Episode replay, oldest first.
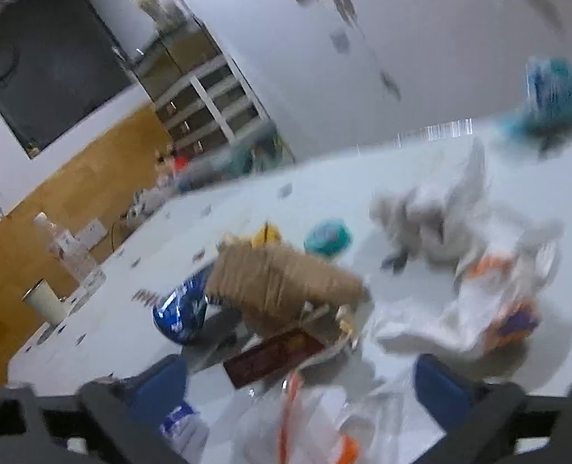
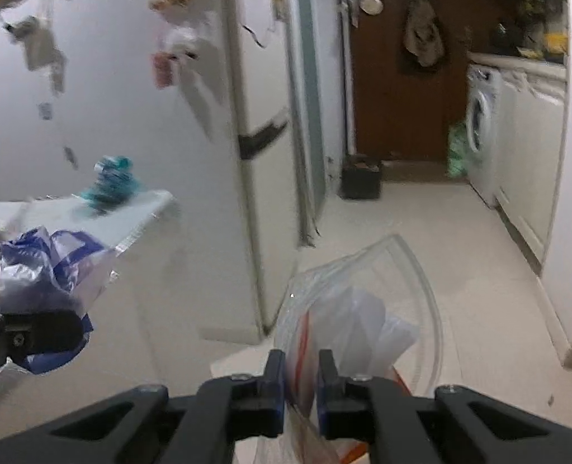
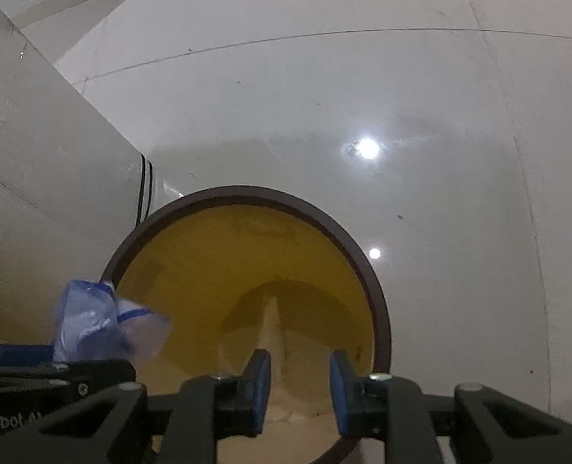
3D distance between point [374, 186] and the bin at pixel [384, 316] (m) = 0.341
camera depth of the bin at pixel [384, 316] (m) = 0.292
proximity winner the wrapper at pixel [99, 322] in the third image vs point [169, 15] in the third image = wrapper at pixel [99, 322] in the third image
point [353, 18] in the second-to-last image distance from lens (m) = 2.678
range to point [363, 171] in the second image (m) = 2.547
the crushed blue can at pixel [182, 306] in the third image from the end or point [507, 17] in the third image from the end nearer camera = crushed blue can at pixel [182, 306] in the third image from the end
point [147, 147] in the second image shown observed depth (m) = 1.206
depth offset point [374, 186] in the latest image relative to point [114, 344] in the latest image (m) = 0.405
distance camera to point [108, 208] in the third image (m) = 0.539
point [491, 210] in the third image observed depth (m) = 0.560
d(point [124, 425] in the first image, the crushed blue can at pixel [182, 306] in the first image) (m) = 0.341
